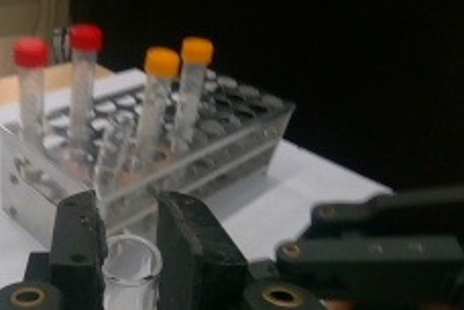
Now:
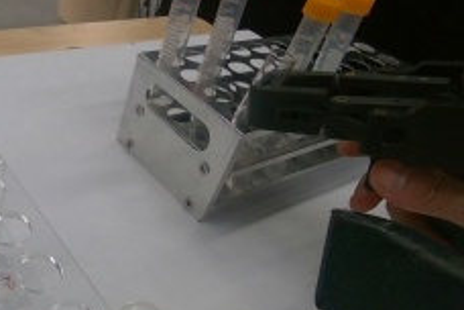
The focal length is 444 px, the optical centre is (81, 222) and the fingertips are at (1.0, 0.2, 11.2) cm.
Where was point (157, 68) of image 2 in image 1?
[19, 139]
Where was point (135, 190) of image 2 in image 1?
[20, 260]
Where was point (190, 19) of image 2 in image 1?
[39, 90]
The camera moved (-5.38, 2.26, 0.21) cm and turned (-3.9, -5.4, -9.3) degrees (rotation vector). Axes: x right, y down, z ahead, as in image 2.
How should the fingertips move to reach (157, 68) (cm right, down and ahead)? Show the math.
Match in image 1: (19, 139)
Lens distortion: small
Corrected for the turn = (19, 139) rotated by (3.9, 5.4, 9.3) degrees = (77, 102)
Disparity in x = 77 - 157 = -80 px
Pixels from centre = 77 - 81 = -4 px
Depth = (focal length × move right - pixels from centre × move ahead) / disparity = (444 × (-5.38) - (-4) × 0.21) / (-80) = (-2388.72 - (-0.84)) / (-80) = -2387.88 / (-80) = 29.8 cm
Right of the camera = (x - centre x) × depth / focal length = (157 - 81) × 29.8 / 444 = 5.1 cm
Down from the camera = (y - centre y) × depth / focal length = (68 - 222) × 29.8 / 444 = -10.3 cm
Offset = (right, down, depth) - fingertips = (5.1, -10.3, 29.8) - (1.0, 0.2, 11.2) = (4.1, -10.5, 18.6) cm
Between the fingers? no
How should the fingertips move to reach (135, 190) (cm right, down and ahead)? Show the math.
Match in image 1: (20, 260)
Lens distortion: small
Corrected for the turn = (20, 260) rotated by (3.9, 5.4, 9.3) degrees = (59, 223)
Disparity in x = 59 - 135 = -76 px
Pixels from centre = 59 - 81 = -22 px
Depth = (focal length × move right - pixels from centre × move ahead) / disparity = (444 × (-5.38) - (-22) × 0.21) / (-76) = (-2388.72 - (-4.62)) / (-76) = -2384.1 / (-76) = 31.4 cm
Right of the camera = (x - centre x) × depth / focal length = (135 - 81) × 31.4 / 444 = 3.8 cm
Down from the camera = (y - centre y) × depth / focal length = (190 - 222) × 31.4 / 444 = -2.3 cm
Offset = (right, down, depth) - fingertips = (3.8, -2.3, 31.4) - (1.0, 0.2, 11.2) = (2.8, -2.5, 20.2) cm
Between the fingers? no
